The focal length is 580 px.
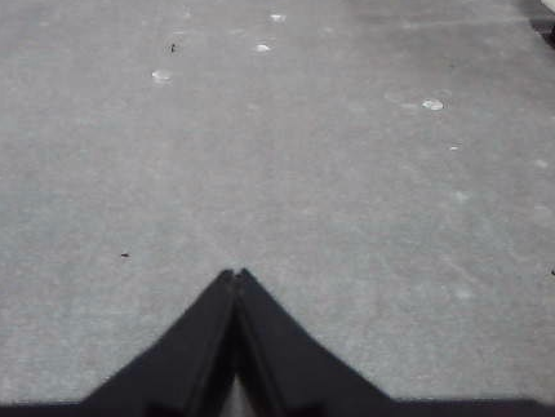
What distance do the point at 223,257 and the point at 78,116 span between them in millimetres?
159

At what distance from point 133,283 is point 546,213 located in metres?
0.24

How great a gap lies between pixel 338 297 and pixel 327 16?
0.36m

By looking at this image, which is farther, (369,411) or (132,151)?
(132,151)

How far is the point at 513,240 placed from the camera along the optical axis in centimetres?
33.2

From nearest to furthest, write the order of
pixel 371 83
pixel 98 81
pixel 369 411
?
pixel 369 411 → pixel 98 81 → pixel 371 83

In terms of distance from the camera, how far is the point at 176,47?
0.47 meters

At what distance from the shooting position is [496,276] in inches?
12.16

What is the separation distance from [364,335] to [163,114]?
207mm

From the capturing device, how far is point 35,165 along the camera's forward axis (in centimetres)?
33.4

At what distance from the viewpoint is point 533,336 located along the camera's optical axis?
0.28 metres

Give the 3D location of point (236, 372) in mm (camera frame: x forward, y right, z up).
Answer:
(118, -8, -32)

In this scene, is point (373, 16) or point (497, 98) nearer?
point (497, 98)

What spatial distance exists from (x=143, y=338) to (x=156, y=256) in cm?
5.0

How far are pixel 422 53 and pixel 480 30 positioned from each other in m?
0.09

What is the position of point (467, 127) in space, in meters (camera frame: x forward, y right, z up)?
(0.424, 0.134, 0.058)

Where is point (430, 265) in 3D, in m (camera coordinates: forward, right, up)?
(0.310, 0.078, -0.029)

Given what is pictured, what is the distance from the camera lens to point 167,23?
0.51 m

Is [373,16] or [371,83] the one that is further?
[373,16]

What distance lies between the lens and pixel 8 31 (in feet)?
1.52

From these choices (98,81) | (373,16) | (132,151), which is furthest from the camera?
(373,16)

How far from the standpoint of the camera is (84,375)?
23.7 centimetres

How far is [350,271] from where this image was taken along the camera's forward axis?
299 mm
